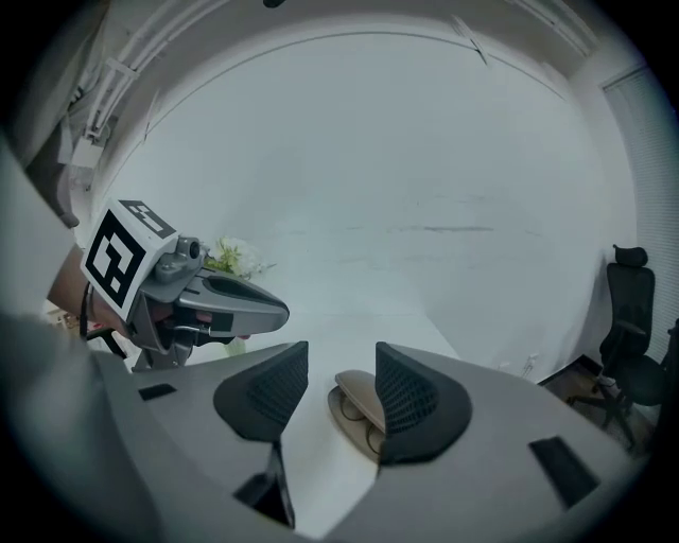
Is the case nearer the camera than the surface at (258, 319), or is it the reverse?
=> surface at (258, 319)
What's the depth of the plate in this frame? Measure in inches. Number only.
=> Plate not found
